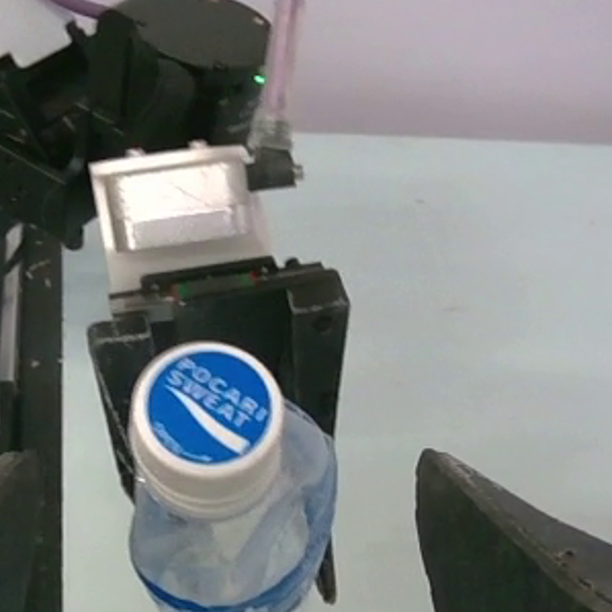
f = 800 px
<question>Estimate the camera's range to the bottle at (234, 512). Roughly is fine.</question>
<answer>162mm</answer>
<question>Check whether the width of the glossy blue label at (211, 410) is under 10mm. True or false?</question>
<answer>False</answer>
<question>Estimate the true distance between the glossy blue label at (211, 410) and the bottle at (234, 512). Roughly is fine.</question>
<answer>25mm</answer>
